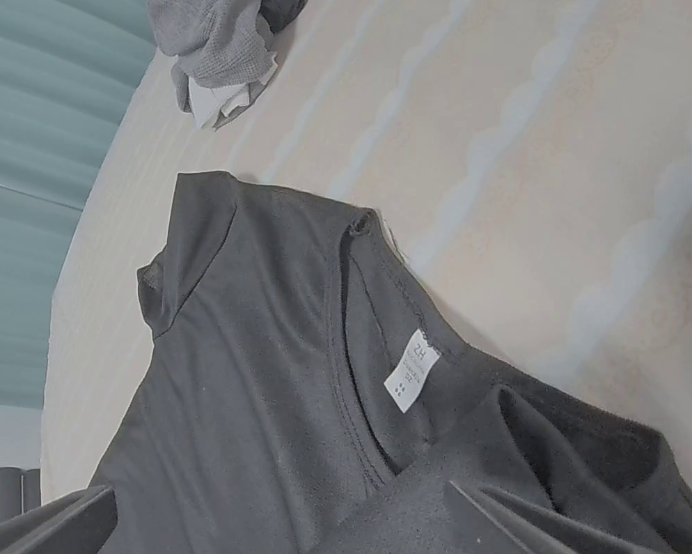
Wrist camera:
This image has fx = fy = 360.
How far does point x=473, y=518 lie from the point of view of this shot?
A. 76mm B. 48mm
A
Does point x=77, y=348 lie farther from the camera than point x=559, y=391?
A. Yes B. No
A
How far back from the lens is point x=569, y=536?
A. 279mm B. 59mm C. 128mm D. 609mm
B
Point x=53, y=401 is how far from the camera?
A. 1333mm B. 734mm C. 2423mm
B
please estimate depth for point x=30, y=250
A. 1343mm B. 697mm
A
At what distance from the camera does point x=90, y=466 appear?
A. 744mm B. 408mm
B
